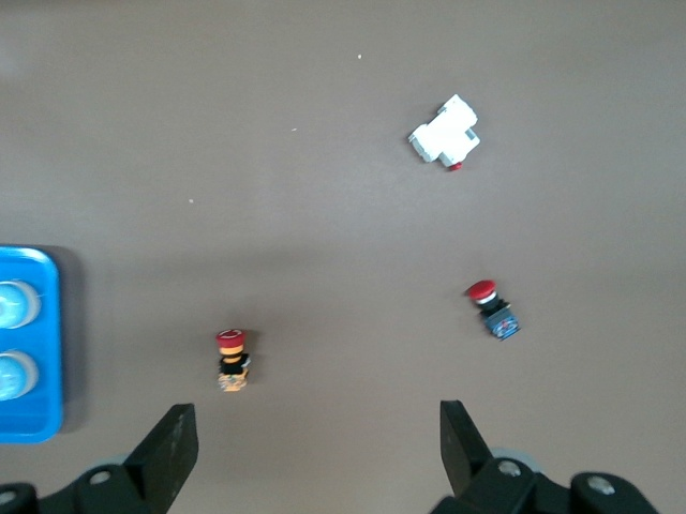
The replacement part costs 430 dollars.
Estimate the camera's range to the point at (x=298, y=404). Answer in a sentence.
Looking through the camera, the point at (x=298, y=404) is about 0.588 m away.

What's the z-distance of the red-and-yellow button at (x=232, y=359) from the camera? Answer in a sentence.
Relative to the camera, the red-and-yellow button at (x=232, y=359) sits at a depth of 0.549 m.

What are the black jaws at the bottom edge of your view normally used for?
Gripping and picking up objects

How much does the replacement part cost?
430 dollars

depth from camera for the white breaker at (x=445, y=132)
Answer in a sentence.
The distance from the camera to the white breaker at (x=445, y=132) is 0.519 m.

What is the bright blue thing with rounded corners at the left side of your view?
It looks like a blue plastic tray with round, light-blue items in it.

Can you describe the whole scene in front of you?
I'm looking down at a plain grey-brown surface with a few small parts spread out on it. There are two red-topped push buttons and a white blocky part, and a bright blue tray holding round light-blue items is at the left edge. Two black gripper fingers reach in from the bottom.

